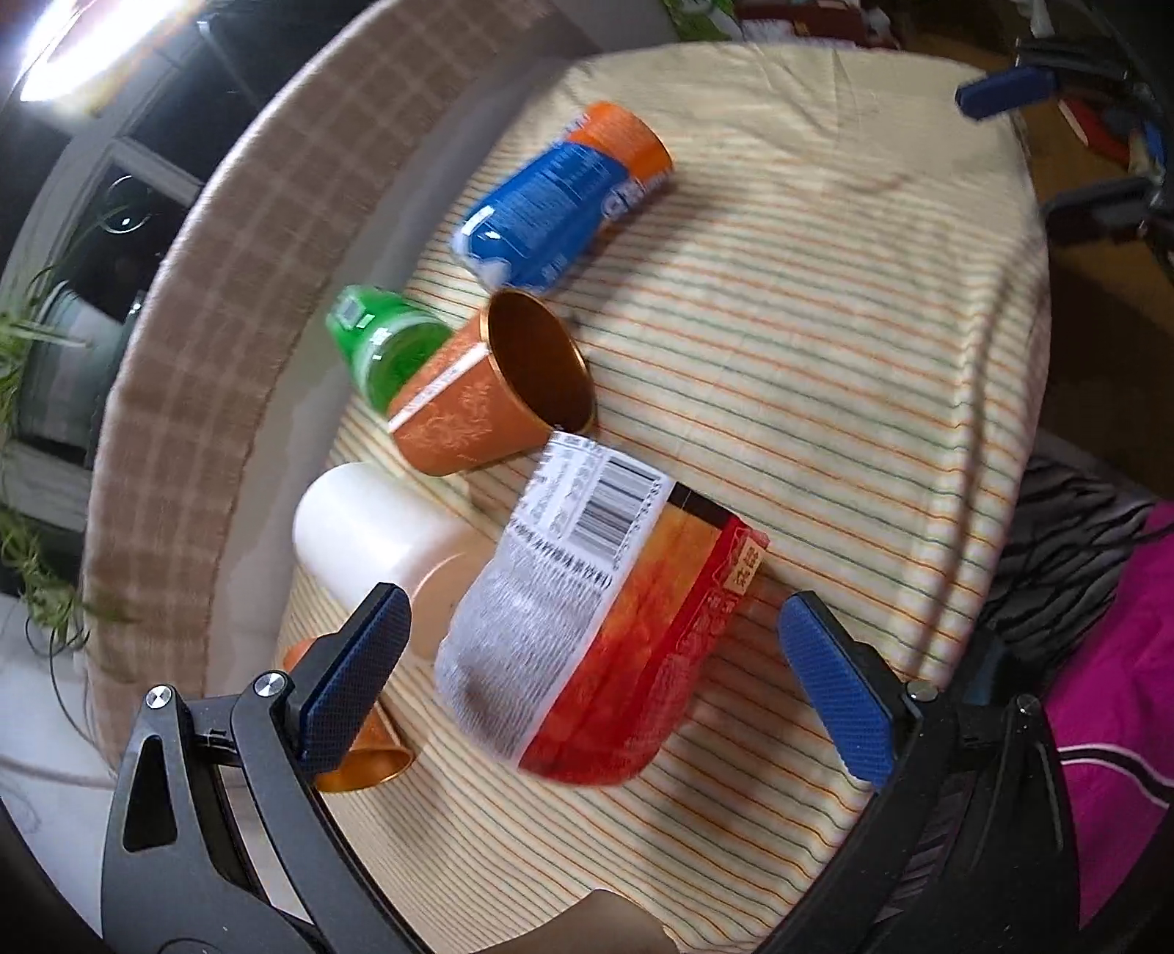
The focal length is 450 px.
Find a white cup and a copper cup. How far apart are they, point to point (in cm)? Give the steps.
White cup: at (365, 531), depth ~ 17.6 cm
Copper cup: at (450, 409), depth ~ 17.9 cm
Offset across the image ~ 6.5 cm
Depth offset = 17.9 - 17.6 = 0.3 cm
Total distance = sqrt(offset across the image**2 + depth offset**2) = sqrt(6.5**2 + 0.3**2) = 6.5 cm
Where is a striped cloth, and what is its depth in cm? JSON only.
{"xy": [817, 332], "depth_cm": 17.2}
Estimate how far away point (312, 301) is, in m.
0.281
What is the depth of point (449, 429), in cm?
18.5
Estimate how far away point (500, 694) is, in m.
0.108
